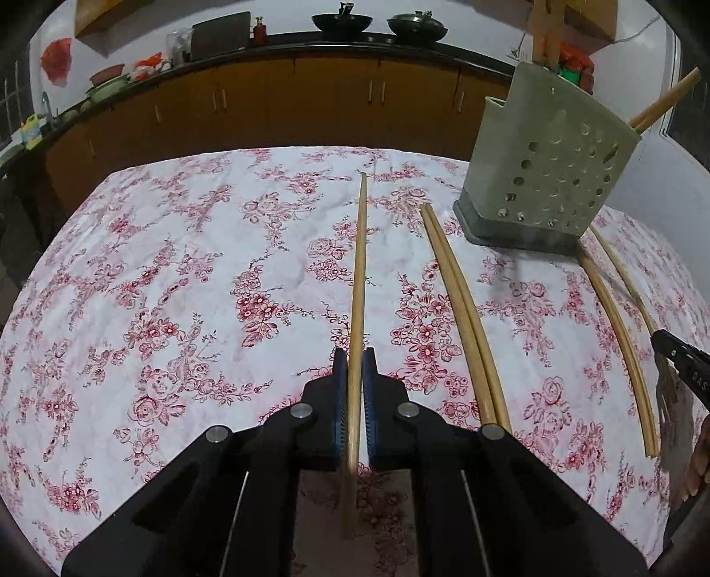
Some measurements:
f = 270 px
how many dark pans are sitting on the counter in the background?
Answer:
there are two dark pans on the counter.
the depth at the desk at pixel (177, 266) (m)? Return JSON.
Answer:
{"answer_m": 0.162}
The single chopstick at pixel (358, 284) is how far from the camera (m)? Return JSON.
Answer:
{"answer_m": 0.161}
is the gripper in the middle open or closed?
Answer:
nearly closed
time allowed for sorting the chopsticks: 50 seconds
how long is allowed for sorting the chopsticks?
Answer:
50 seconds are allowed for sorting the chopsticks.
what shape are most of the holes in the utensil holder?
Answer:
most of the holes are round.
